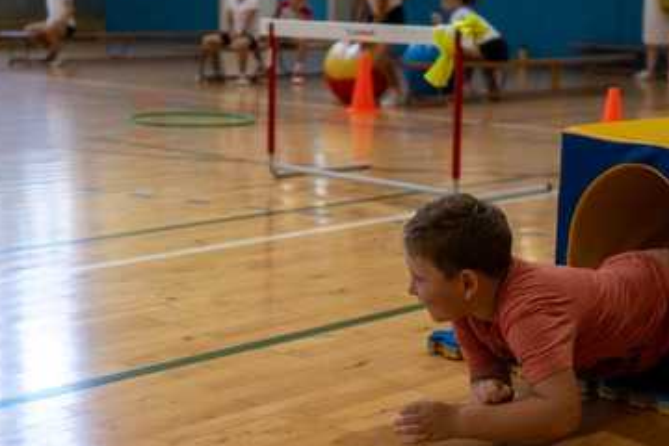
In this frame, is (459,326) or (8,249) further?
(8,249)

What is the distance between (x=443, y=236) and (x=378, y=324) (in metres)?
1.35

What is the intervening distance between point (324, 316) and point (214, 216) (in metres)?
1.94

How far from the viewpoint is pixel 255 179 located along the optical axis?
7.38m

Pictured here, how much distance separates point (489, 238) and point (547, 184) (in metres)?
4.34

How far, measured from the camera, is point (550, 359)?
3.01 metres

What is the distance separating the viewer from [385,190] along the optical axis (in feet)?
23.3

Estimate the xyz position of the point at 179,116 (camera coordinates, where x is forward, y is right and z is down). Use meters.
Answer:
(10.64, -1.21, -0.84)

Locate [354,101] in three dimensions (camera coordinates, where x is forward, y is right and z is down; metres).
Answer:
(11.34, 0.17, -1.03)

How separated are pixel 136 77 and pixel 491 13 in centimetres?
545

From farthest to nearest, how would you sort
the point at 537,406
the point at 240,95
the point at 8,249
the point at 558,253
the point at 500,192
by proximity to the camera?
the point at 240,95 → the point at 500,192 → the point at 8,249 → the point at 558,253 → the point at 537,406

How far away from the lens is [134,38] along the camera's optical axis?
1724 cm

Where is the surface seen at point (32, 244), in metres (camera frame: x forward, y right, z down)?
(5.53, -1.22, 0.09)

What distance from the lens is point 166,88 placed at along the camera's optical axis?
43.4 ft

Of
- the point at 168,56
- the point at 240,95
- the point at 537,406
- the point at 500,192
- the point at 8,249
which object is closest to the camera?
the point at 537,406

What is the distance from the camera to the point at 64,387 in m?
3.60

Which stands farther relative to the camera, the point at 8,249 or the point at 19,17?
the point at 19,17

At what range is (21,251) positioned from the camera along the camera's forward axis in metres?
5.37

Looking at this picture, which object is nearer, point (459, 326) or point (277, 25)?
point (459, 326)

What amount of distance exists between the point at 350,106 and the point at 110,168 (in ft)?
13.3

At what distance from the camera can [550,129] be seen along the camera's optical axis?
10.2 metres

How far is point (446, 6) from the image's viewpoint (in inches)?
466

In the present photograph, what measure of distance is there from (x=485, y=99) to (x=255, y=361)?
29.4 feet
